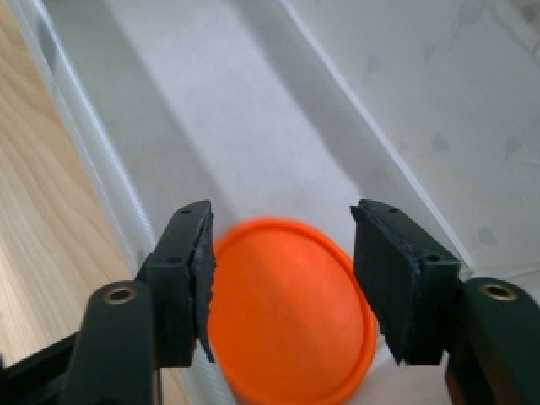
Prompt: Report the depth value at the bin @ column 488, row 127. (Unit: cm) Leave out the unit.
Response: 29.7

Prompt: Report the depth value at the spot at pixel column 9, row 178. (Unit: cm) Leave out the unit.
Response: 29.3

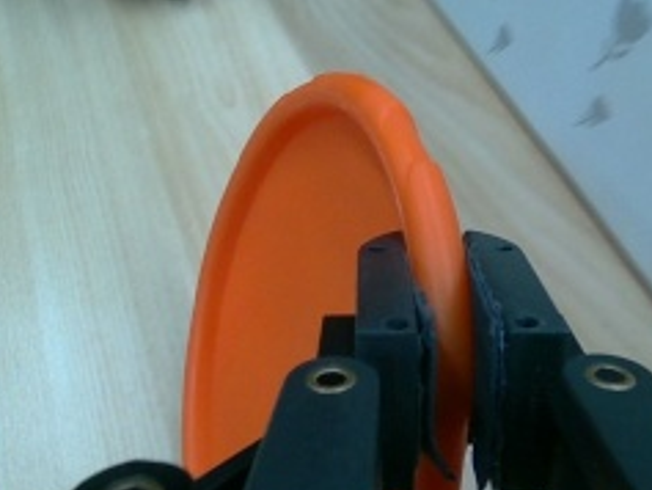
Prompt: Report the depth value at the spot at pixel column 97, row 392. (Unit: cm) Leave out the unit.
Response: 22.9

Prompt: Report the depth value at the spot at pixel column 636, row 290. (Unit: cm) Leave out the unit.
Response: 25.0

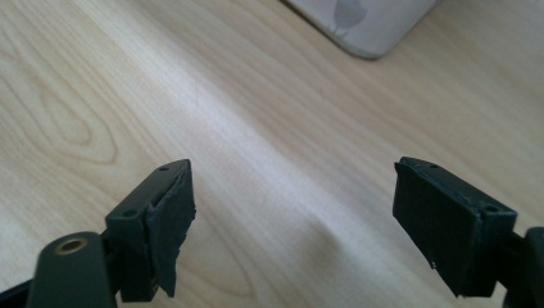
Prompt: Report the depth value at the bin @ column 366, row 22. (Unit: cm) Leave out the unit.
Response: 15.6

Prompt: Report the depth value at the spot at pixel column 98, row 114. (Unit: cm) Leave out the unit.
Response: 12.3

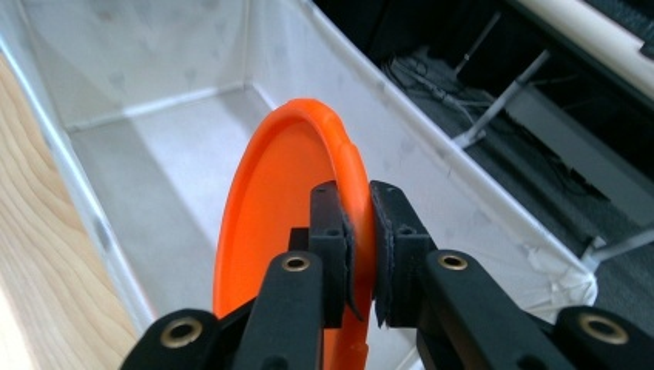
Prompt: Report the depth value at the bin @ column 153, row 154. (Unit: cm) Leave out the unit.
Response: 42.2

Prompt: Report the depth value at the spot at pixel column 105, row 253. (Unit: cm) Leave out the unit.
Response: 18.1

